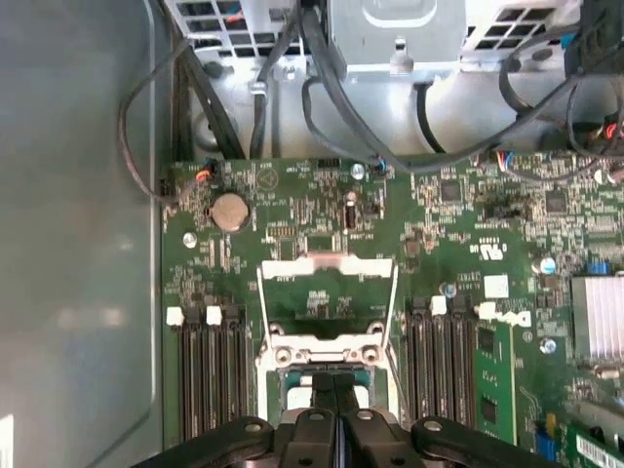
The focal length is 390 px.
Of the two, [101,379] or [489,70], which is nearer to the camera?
[101,379]

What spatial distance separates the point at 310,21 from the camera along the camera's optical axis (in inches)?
6.07

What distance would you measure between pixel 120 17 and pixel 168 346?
168 millimetres

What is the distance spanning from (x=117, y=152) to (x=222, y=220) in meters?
0.061

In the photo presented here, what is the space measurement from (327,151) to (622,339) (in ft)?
0.610

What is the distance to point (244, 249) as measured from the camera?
21.5 centimetres

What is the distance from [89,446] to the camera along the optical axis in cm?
14.8

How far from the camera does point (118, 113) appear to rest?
178 mm

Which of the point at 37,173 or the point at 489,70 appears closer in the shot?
the point at 37,173

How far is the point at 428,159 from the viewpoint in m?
0.214

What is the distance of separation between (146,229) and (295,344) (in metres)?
0.099

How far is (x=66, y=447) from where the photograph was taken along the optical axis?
0.443ft

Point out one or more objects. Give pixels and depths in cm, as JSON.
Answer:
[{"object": "cpu cover", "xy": [327, 266], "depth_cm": 20.7}, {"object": "green circuit board", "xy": [468, 224], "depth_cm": 21.4}]

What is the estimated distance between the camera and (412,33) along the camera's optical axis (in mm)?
136

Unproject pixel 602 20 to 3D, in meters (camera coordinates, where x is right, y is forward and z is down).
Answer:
(0.115, 0.151, -0.086)

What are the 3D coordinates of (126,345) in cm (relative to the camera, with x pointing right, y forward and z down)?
(-8.6, 18.0, 5.0)

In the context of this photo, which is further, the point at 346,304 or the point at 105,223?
the point at 346,304

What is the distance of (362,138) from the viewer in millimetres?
173
